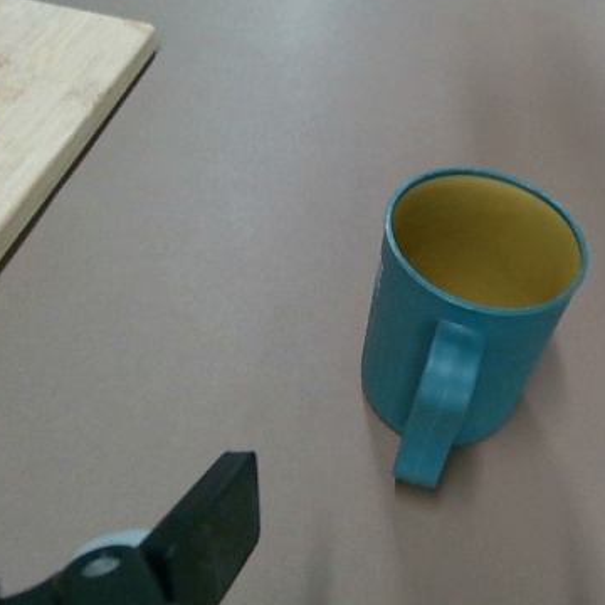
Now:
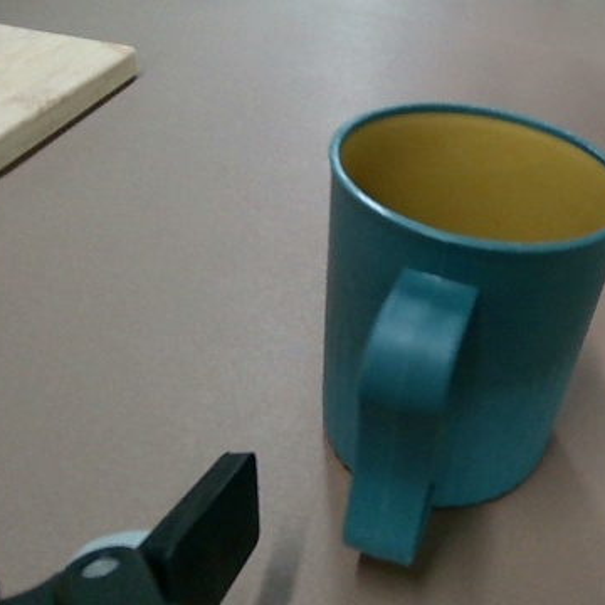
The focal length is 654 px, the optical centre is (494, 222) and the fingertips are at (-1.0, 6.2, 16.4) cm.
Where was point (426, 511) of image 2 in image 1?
[447, 457]
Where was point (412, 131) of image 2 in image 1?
[437, 193]
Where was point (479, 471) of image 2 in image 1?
[476, 424]
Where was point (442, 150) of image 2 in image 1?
[458, 208]
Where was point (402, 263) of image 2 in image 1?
[438, 316]
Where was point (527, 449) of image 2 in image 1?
[505, 408]
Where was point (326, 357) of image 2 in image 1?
[367, 341]
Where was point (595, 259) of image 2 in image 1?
[559, 311]
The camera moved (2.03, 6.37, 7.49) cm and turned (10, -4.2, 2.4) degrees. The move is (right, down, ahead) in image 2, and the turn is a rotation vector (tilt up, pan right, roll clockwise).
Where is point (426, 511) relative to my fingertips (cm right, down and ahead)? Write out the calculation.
Match in image 1: (447, 457)
Lens distortion: small
Corrected for the turn = (447, 457) rotated by (-10, 4.2, -2.4) degrees = (506, 596)
Disparity in y = 596 - 511 = 85 px
Pixels from centre = 596 - 222 = 374 px
Depth = (focal length * move down - pixels from centre * move ahead) / disparity = (654 * 6.37 - 374 * 7.49) / 85 = (4165.98 - 2801.26) / 85 = 1364.72 / 85 = 16.1 cm
Right of the camera = (x - centre x) * depth / focal length = (426 - 494) * 16.1 / 654 = -1.7 cm
Down from the camera = (y - centre y) * depth / focal length = (511 - 222) * 16.1 / 654 = 7.1 cm
Offset = (right, down, depth) - fingertips = (-1.7, 7.1, 16.1) - (-1.0, 6.2, 16.4) = (-0.7, 0.9, -0.3) cm
Is that point where the fingertips would close? yes
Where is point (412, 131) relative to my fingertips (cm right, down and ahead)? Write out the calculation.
Match in image 1: (437, 193)
Lens distortion: small
Corrected for the turn = (437, 193) rotated by (-10, 4.2, -2.4) degrees = (486, 309)
Disparity in y = 309 - 131 = 178 px
Pixels from centre = 309 - 222 = 87 px
Depth = (focal length * move down - pixels from centre * move ahead) / disparity = (654 * 6.37 - 87 * 7.49) / 178 = (4165.98 - 651.63) / 178 = 3514.35 / 178 = 19.7 cm
Right of the camera = (x - centre x) * depth / focal length = (412 - 494) * 19.7 / 654 = -2.5 cm
Down from the camera = (y - centre y) * depth / focal length = (131 - 222) * 19.7 / 654 = -2.7 cm
Offset = (right, down, depth) - fingertips = (-2.5, -2.7, 19.7) - (-1.0, 6.2, 16.4) = (-1.5, -8.9, 3.3) cm
Is that point where the fingertips would close? no
